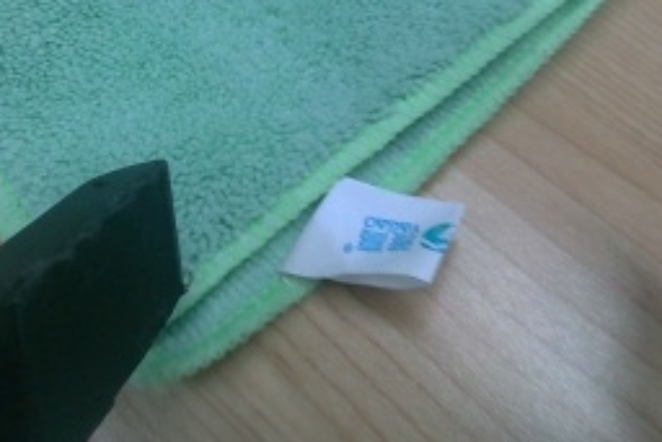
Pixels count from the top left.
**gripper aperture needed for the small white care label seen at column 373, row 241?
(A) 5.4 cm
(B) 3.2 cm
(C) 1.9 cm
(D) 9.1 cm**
(C) 1.9 cm

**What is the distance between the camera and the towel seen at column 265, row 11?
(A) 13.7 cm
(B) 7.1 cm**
(A) 13.7 cm

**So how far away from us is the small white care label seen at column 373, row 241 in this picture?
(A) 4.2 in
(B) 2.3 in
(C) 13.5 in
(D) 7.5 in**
(A) 4.2 in

